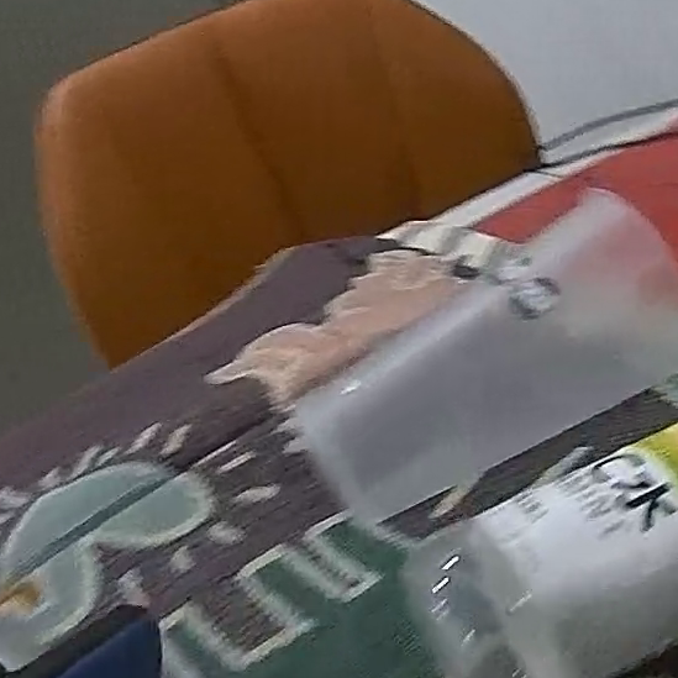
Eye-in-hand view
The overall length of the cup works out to 15.1 cm.
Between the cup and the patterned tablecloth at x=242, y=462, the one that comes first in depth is the cup.
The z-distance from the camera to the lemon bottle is 24.2 cm.
